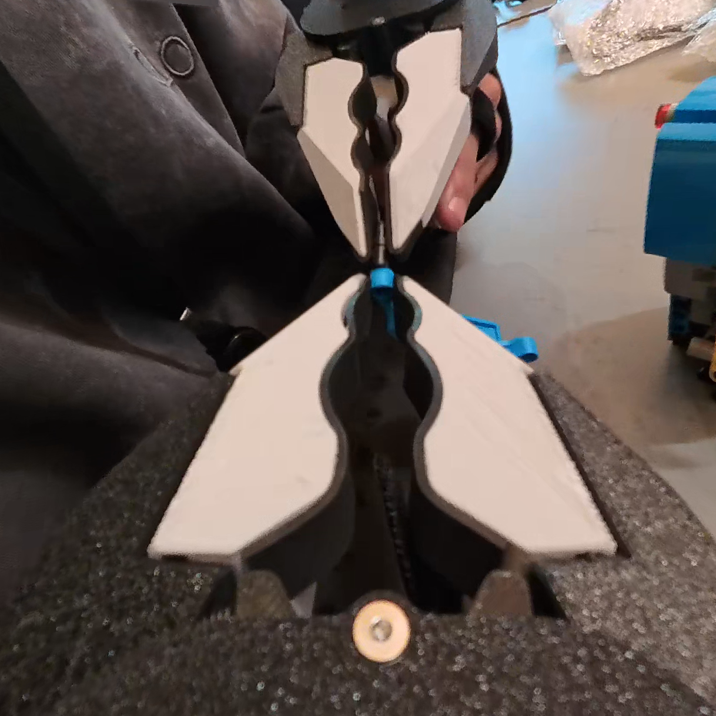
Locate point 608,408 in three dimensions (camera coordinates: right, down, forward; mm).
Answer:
(113, 22, 206)

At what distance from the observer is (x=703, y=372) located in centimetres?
19.3

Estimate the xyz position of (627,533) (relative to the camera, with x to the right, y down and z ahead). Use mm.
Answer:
(38, 24, 65)

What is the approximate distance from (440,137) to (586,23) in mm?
404

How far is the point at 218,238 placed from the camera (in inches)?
11.37

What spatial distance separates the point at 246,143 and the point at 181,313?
147mm

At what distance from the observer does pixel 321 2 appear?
0.204 m

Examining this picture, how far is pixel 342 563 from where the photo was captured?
190 mm

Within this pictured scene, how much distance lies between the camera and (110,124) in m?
0.214

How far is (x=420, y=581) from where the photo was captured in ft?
0.611

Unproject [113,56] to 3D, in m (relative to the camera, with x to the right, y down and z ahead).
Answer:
(-0.109, -0.136, 0.212)

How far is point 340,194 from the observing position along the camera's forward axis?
0.153 meters

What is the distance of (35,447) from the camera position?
18.2cm

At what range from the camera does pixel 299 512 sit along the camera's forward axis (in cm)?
7.0
